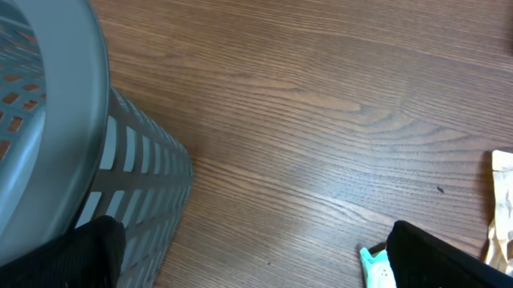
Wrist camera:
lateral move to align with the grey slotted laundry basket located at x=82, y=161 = 50 mm left.
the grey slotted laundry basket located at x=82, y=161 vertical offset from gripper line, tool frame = 29 mm up.
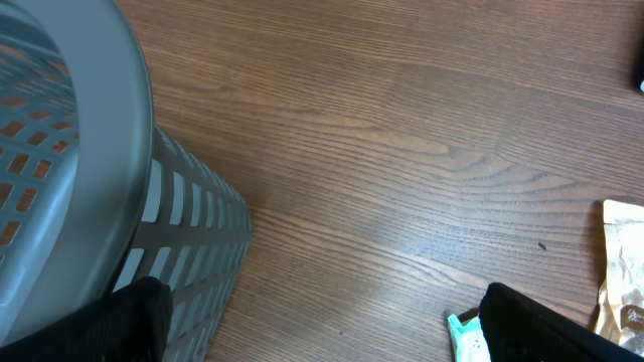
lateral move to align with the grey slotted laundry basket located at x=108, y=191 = 54 mm left.
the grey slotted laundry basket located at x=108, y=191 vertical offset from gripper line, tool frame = 34 mm up.
